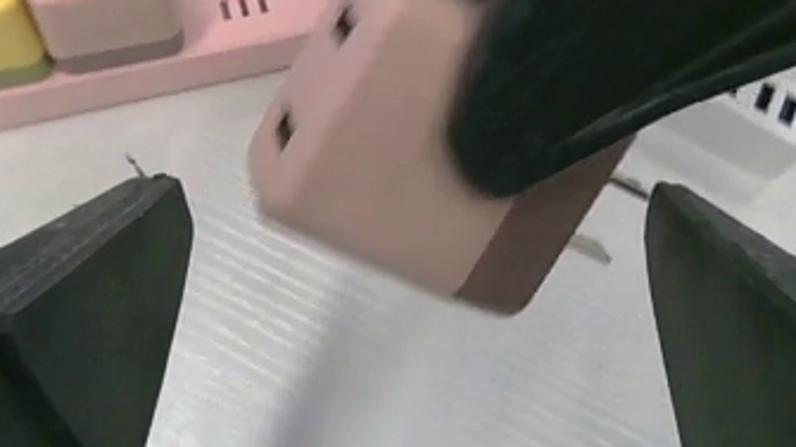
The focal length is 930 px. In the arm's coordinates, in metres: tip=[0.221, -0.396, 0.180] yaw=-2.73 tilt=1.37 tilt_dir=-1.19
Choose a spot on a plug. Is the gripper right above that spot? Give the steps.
Plug: pixel (374, 153)
Going straight down, the gripper lands at: (414, 193)
Gap right in the picture ≈ -0.009 m
Gap up in the picture ≈ -0.006 m (as if seen from straight overhead; perspective puts the point's pixel above the landing spot)
Picture right, in the arm's axes = (cos(yaw), sin(yaw)) = (cos(-2.73), sin(-2.73)) = (-0.916, -0.400)
Picture up, in the arm's axes = (-sin(yaw), cos(yaw)) = (0.400, -0.916)
Move = gap right × picture right + gap up × picture up = -0.009 × (-0.916, -0.400) + (-0.006) × (0.400, -0.916) = (0.006, 0.009) m
Target = tip + move = (0.221, -0.396) + (0.006, 0.009) = (0.227, -0.387) m
Distance to move = √(0.006² + 0.009²) = 0.011 m
Lined up (within 0.02 m)? 0.011 < 0.02, so yes
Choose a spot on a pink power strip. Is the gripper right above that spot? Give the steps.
Pink power strip: pixel (32, 108)
Going straight down, the gripper lands at: (414, 193)
Gap right in the picture ≈ -0.110 m
Gap up in the picture ≈ 0.078 m
Picture right, in the arm's axes = (cos(yaw), sin(yaw)) = (cos(-2.73), sin(-2.73)) = (-0.916, -0.400)
Picture up, in the arm's axes = (-sin(yaw), cos(yaw)) = (0.400, -0.916)
Move = gap right × picture right + gap up × picture up = -0.110 × (-0.916, -0.400) + 0.078 × (0.400, -0.916) = (0.132, -0.027) m
Target = tip + move = (0.221, -0.396) + (0.132, -0.027) = (0.353, -0.423) m
Distance to move = √(0.132² + (-0.027)²) = 0.135 m
Lined up (within 0.02 m)? 0.135 ≥ 0.02, so no
